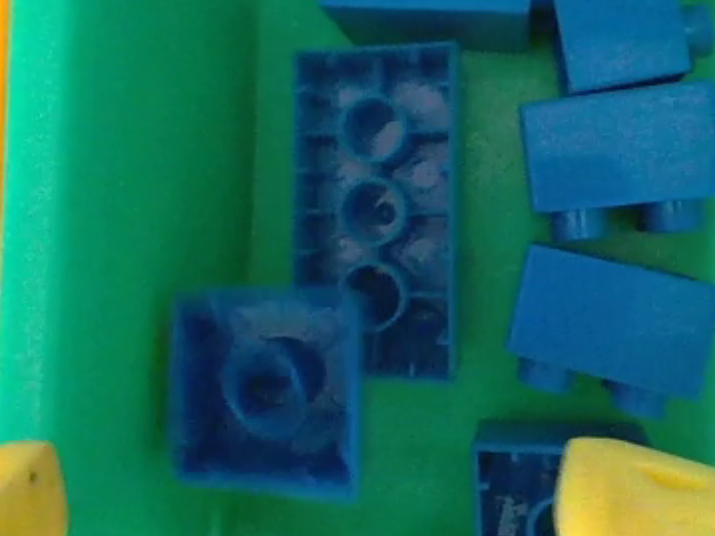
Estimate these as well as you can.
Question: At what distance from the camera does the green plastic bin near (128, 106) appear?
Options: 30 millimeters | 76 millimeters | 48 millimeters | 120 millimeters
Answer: 120 millimeters

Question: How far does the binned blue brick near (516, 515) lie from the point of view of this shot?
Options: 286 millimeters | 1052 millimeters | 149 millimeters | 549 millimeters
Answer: 149 millimeters

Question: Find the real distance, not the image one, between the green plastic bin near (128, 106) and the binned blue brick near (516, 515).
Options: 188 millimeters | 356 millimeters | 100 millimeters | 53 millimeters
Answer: 100 millimeters

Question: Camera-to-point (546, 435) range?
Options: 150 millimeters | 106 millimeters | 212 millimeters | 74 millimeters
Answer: 150 millimeters

